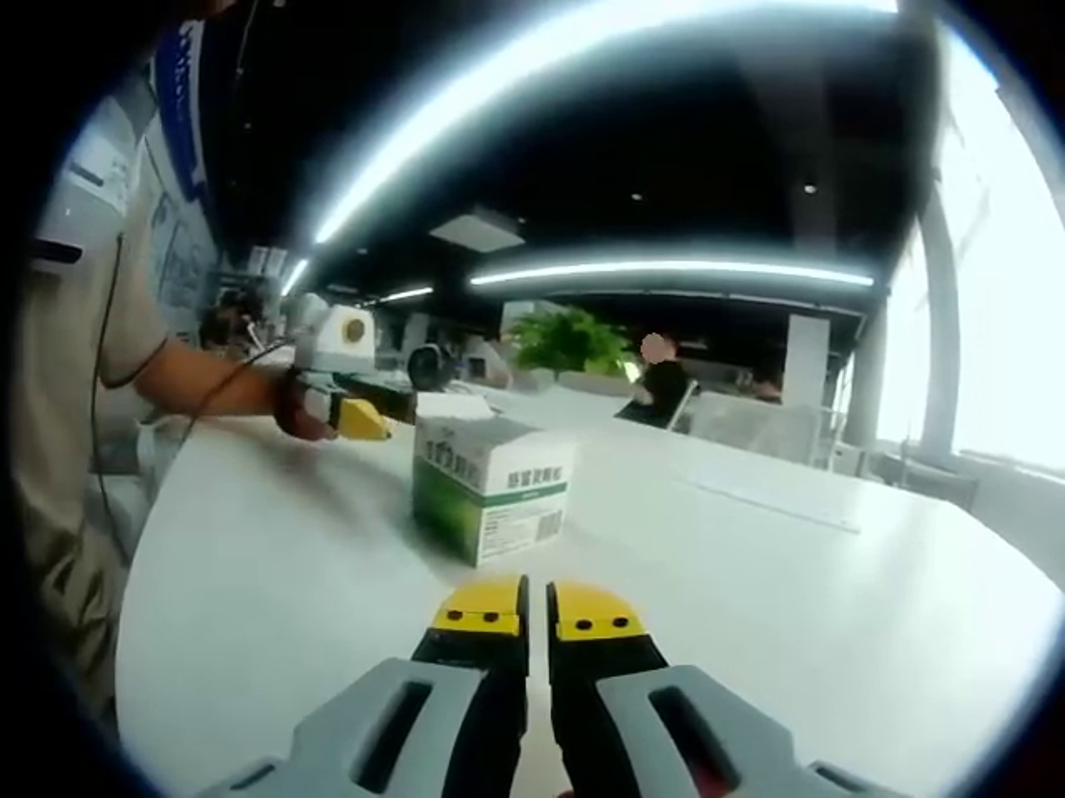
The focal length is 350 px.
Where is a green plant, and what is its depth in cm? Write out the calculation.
Location: (568, 339)
Edge pixels: (512, 336), (627, 344)
Span in the image = sqrt((627 - 512)^2 + (344 - 336)^2) = 115 px
Actual span ≈ 31.7 cm
Distance = focal length * actual span / span in the image = 350 * 31.7 / 115 = 96.5 cm
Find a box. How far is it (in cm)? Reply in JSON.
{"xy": [493, 474], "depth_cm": 18.3}
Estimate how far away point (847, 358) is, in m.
3.455
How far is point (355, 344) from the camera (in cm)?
29.2
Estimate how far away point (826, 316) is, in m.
3.501
